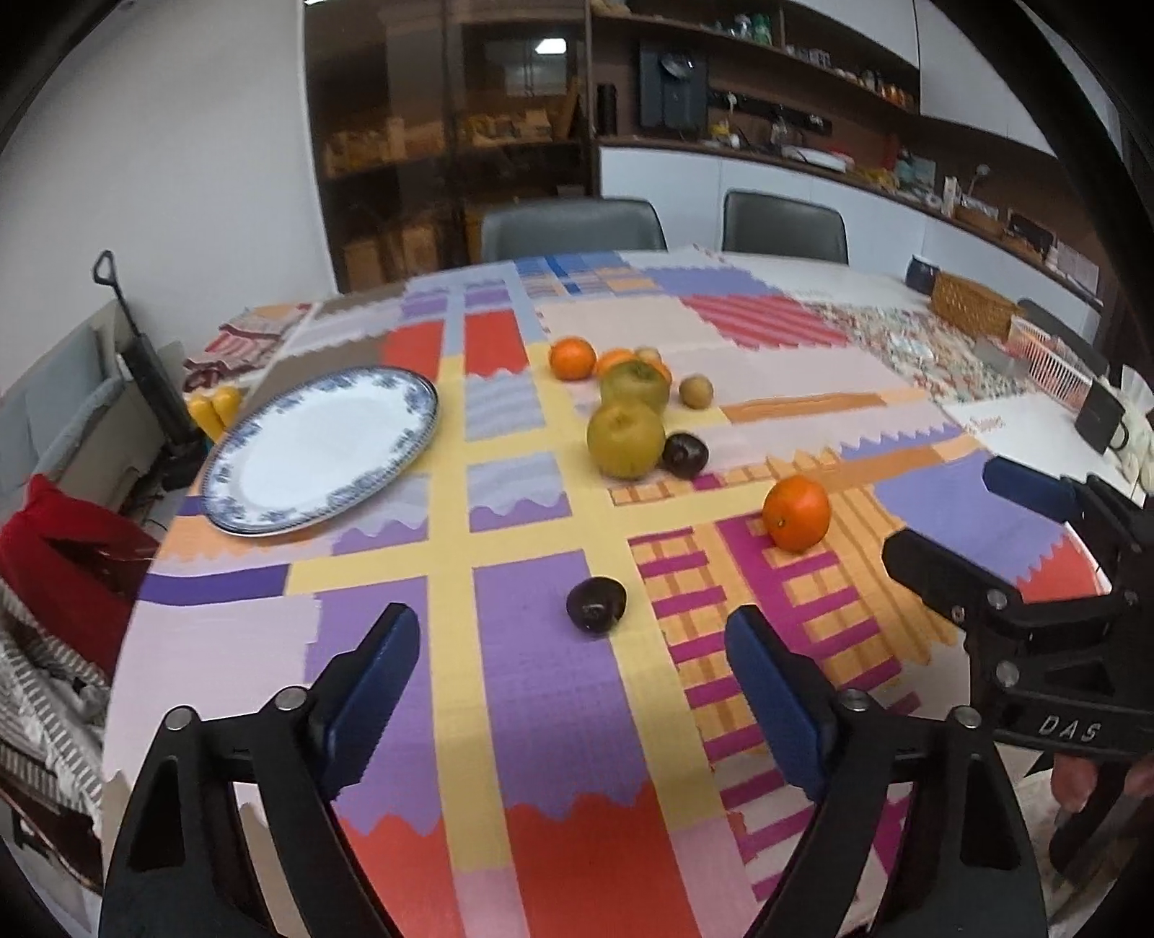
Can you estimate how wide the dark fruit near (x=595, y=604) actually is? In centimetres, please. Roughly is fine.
Close to 3 cm.
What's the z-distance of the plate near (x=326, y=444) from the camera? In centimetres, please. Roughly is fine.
Around 32 cm.
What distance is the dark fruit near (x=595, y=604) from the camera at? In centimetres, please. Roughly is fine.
The camera is 19 cm from the dark fruit near (x=595, y=604).
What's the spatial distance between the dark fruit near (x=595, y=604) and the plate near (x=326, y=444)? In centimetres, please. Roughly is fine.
26 cm or so.
